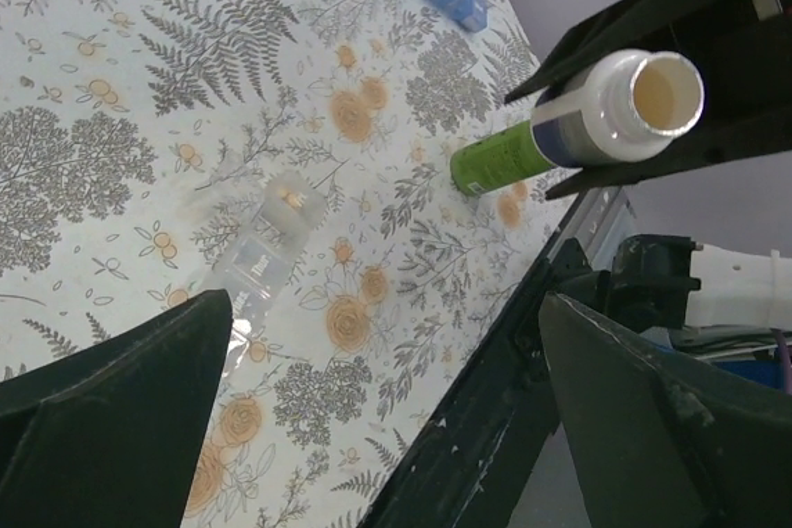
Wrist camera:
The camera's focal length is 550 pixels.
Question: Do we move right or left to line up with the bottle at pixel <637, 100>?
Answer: The answer is right.

